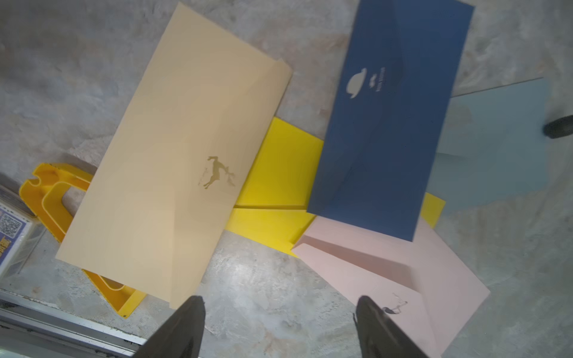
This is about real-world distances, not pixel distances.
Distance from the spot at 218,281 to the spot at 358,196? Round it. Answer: Approximately 16 centimeters
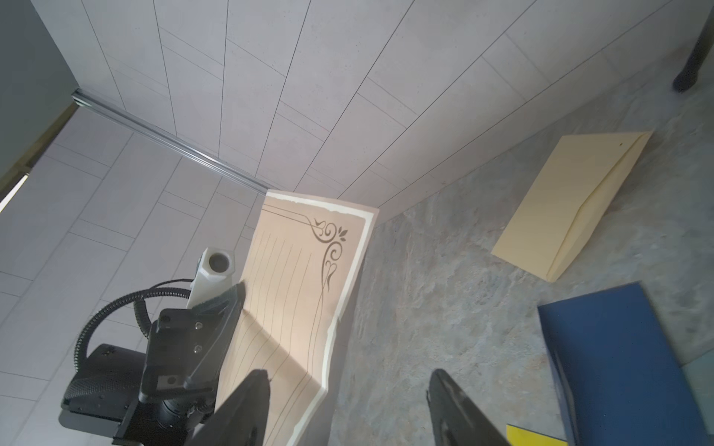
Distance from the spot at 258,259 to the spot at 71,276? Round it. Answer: Approximately 73 centimeters
